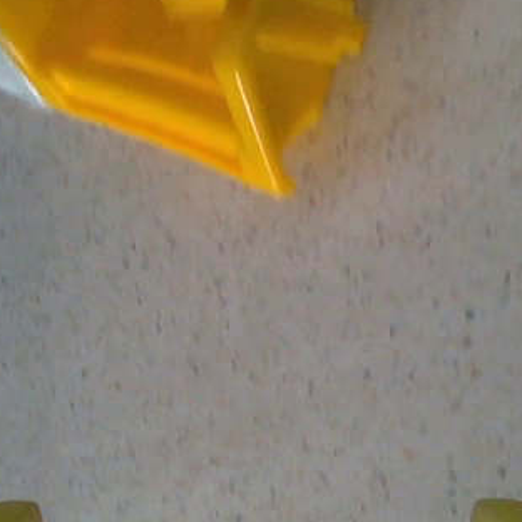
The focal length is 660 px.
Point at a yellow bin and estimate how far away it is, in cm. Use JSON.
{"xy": [148, 24], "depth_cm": 27.1}
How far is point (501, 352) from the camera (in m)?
0.222
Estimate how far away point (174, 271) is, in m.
0.296
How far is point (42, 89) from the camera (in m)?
0.258
